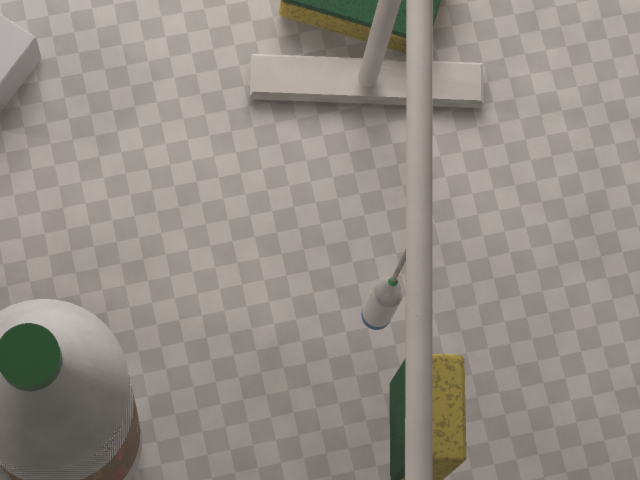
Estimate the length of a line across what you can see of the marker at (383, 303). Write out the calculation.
True size ≈ 1.8 cm
Edge pixels: (368, 296), (395, 310)
Size in the image = sqrt((395 - 368)^2 + (310 - 296)^2) = 30 px
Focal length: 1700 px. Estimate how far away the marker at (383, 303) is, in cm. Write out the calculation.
Distance = focal length * true size / size in the image = 1700 * 1.8 / 30 = 102.0 cm
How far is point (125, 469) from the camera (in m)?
1.03
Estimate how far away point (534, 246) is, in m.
1.15
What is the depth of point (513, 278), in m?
1.15
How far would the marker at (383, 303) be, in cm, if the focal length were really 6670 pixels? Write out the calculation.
Distance = focal length * true size / size in the image = 6670 * 1.8 / 30 = 400.2 cm
